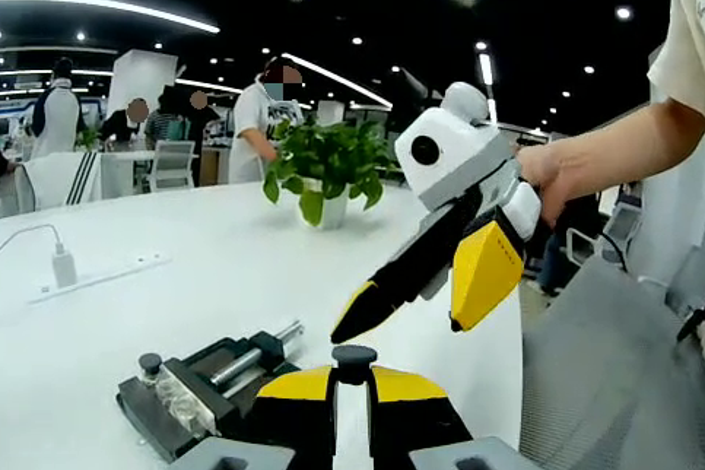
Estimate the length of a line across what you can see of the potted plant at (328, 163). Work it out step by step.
Real size ≈ 25.8 cm
Edges: (327, 228), (329, 126)
Size in the image = √((329 − 327)² + (228 − 126)²) = 102 px
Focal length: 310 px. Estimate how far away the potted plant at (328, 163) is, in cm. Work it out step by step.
Depth = focal length × real size / size in the image = 310 × 25.8 / 102 = 78.4 cm
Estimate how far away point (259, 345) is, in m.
0.263
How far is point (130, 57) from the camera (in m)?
3.567
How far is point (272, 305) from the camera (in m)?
0.412
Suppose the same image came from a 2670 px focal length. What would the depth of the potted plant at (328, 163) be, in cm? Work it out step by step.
Depth = focal length × real size / size in the image = 2670 × 25.8 / 102 = 675.4 cm
